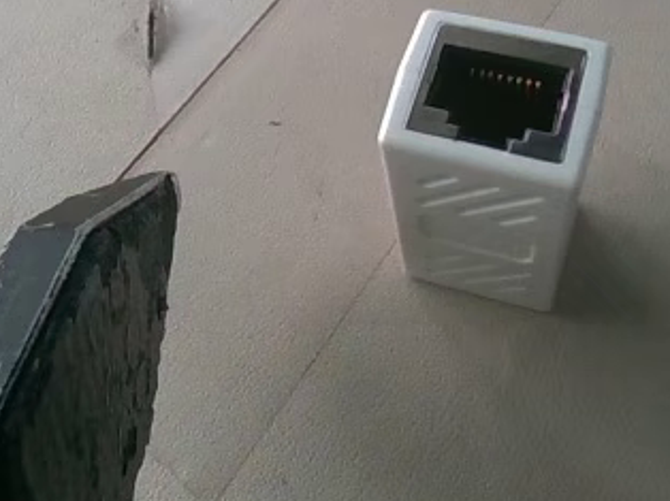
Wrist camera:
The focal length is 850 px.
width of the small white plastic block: 0.9 inches
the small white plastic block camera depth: 3.6 inches
